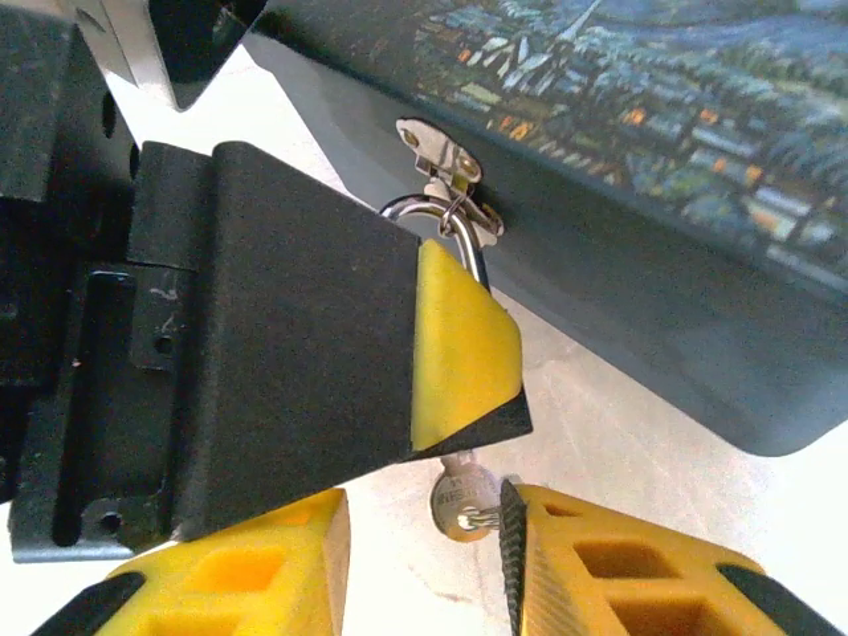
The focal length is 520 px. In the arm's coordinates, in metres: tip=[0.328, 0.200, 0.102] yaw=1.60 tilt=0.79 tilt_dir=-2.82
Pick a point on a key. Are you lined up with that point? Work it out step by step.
Key: at (464, 498)
Where the gripper would land, going straight down: (464, 506)
Offset right in the picture: about 0.000 m
Offset up in the picture: about 0.002 m
Picture right, in the arm's axes = (cos(yaw), sin(yaw)) = (cos(1.60), sin(1.60)) = (-0.029, 1.000)
Picture up, in the arm's axes = (-sin(yaw), cos(yaw)) = (-1.000, -0.029)
Move = offset right * picture right + offset up * picture up = 0.000 * (-0.029, 1.000) + 0.002 * (-1.000, -0.029) = (-0.002, 0.000) m
Target = tip + move = (0.328, 0.200) + (-0.002, 0.000) = (0.326, 0.200) m
Length of the move = sqrt((-0.002)^2 + 0.000^2) = 0.002 m
Lined up (within 0.02 m)? 0.002 < 0.02, so yes
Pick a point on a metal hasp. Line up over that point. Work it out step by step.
Metal hasp: at (444, 151)
Where the gripper would land, going straight down: (464, 506)
Offset right in the picture: about 0.008 m (measured in the arm's xy plane; from this camera angle, the point appears left of the landing spot)
Offset up in the picture: about 0.067 m
Picture right, in the arm's axes = (cos(yaw), sin(yaw)) = (cos(1.60), sin(1.60)) = (-0.029, 1.000)
Picture up, in the arm's axes = (-sin(yaw), cos(yaw)) = (-1.000, -0.029)
Move = offset right * picture right + offset up * picture up = 0.008 * (-0.029, 1.000) + 0.067 * (-1.000, -0.029) = (-0.067, 0.006) m
Target = tip + move = (0.328, 0.200) + (-0.067, 0.006) = (0.261, 0.206) m
Length of the move = sqrt((-0.067)^2 + 0.006^2) = 0.067 m
Lined up before the move (within 0.02 m)? 0.067 >= 0.02, so no
